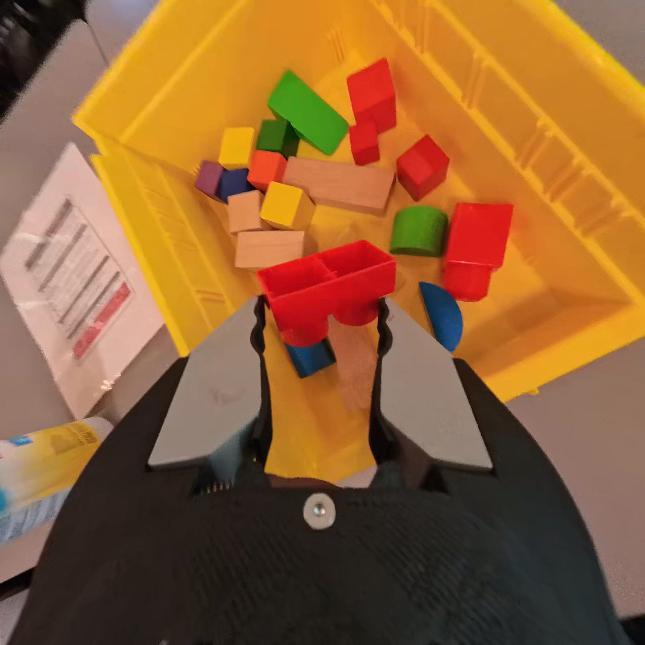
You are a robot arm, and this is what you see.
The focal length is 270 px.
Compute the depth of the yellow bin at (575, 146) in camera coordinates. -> That's 11.5 centimetres.
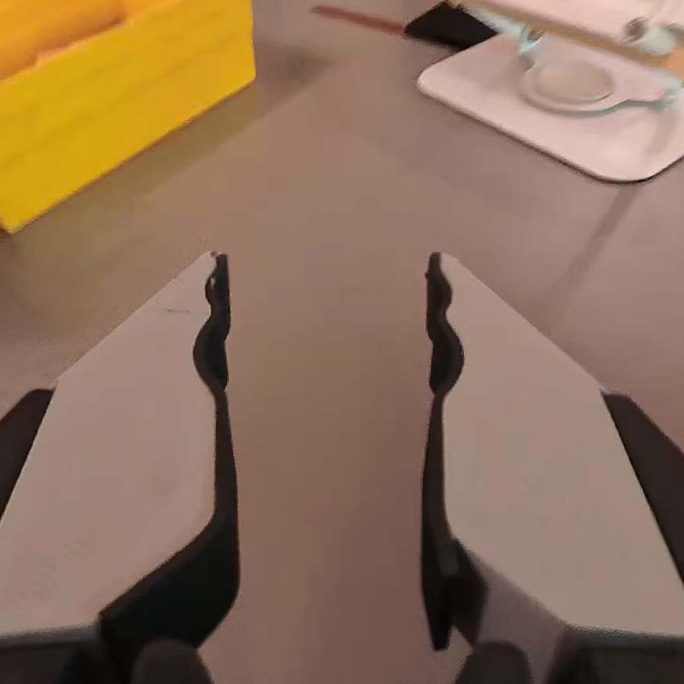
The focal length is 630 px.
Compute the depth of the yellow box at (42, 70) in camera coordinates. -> That's 40.4 centimetres.
